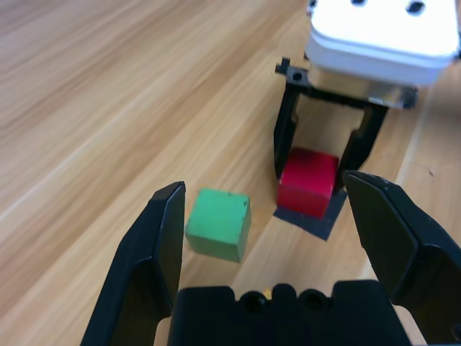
Query: If someone looks at this photo as it is, which side, right or left, should they search for the red block at pixel [306, 185]?
Result: Right.
Query: After the wrist spins the camera half a turn around its viewing axis, where would the green block at pixel [220, 219] be relative to the red block at pixel [306, 185]: right or left?
Result: Right.
